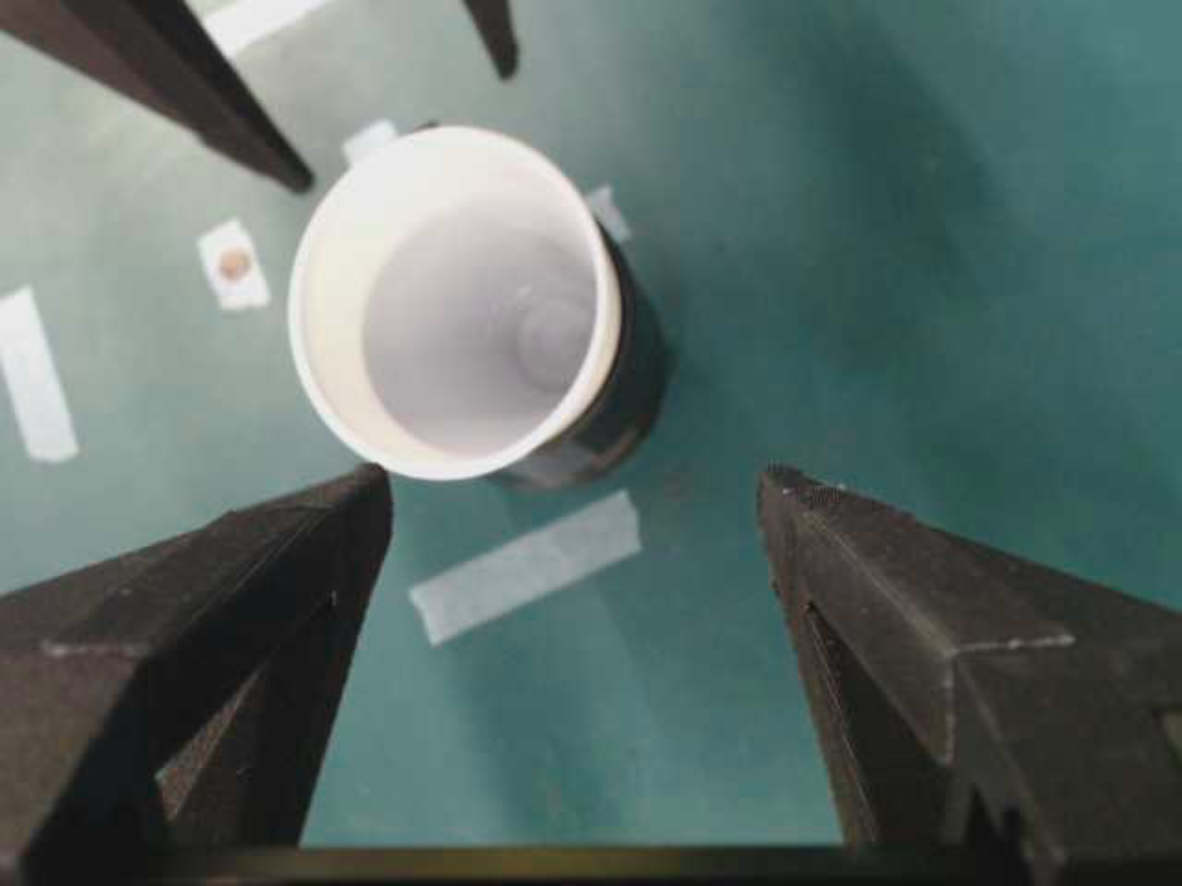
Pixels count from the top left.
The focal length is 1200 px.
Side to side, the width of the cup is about 3.5 in.
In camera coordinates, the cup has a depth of 13.4 in.
